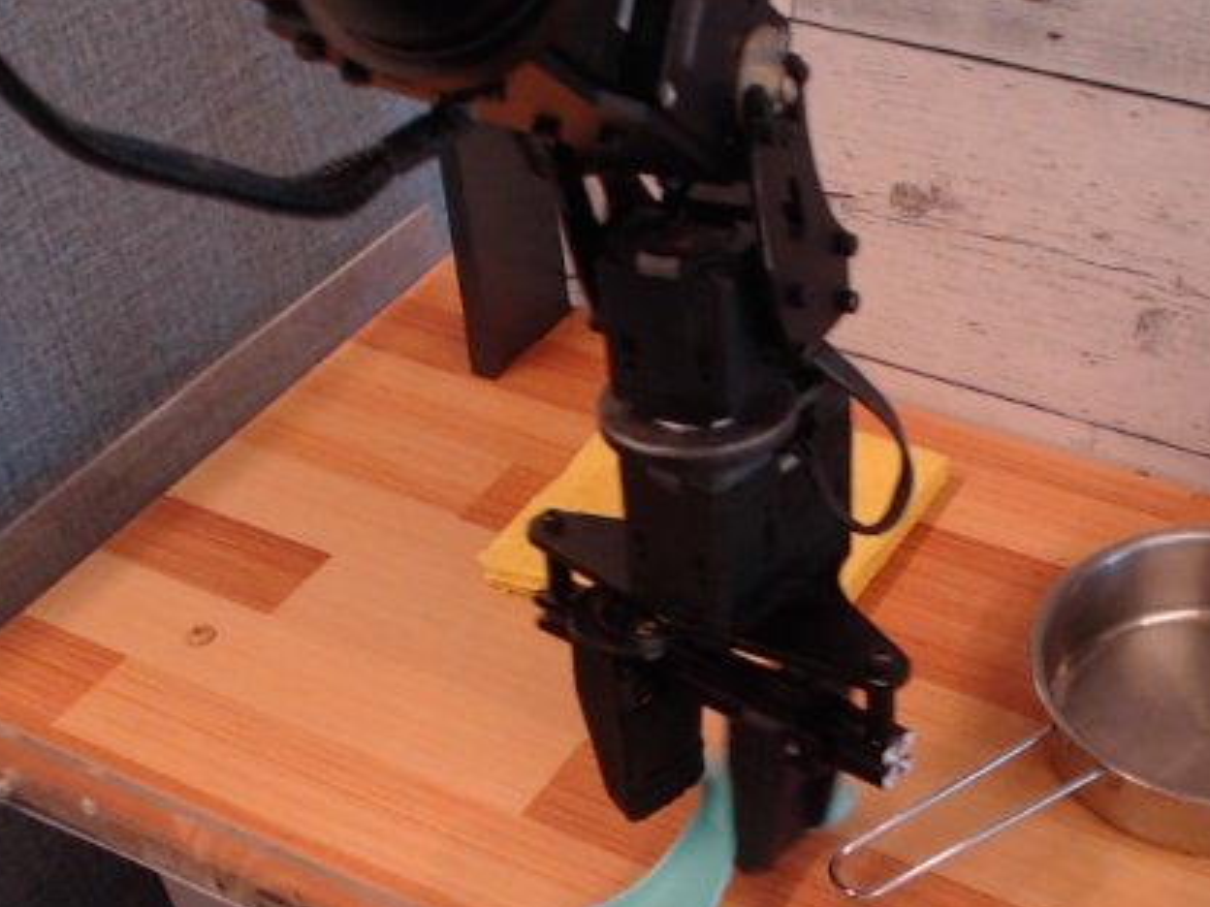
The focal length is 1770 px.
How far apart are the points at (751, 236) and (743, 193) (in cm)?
2.3
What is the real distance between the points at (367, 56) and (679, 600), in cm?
14.7
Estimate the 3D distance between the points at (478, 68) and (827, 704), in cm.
16.6
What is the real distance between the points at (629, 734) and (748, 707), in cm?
4.3
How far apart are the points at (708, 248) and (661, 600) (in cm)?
7.9
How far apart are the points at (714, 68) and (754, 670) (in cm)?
13.6
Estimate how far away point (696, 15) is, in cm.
28.5
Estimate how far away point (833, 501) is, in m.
0.383
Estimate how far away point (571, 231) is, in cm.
33.3
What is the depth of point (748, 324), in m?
0.337
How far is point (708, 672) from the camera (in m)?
0.388
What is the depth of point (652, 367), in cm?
34.1
